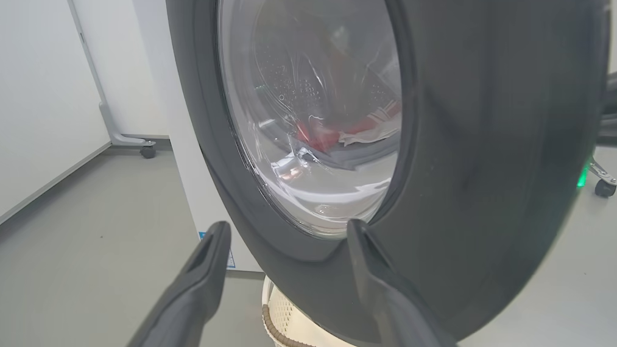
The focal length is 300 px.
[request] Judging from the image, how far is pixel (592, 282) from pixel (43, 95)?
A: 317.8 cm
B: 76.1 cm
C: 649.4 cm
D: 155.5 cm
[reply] D
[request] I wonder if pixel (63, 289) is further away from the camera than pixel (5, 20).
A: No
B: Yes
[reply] A
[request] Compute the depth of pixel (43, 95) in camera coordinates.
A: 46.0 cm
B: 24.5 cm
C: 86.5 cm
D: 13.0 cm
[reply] C
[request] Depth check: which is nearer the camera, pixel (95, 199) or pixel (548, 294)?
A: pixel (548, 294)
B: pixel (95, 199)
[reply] A
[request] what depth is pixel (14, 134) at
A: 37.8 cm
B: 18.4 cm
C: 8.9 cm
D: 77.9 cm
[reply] D
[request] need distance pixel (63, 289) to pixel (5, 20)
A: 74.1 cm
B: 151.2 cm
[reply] A
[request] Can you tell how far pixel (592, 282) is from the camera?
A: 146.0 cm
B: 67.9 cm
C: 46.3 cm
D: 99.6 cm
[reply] B
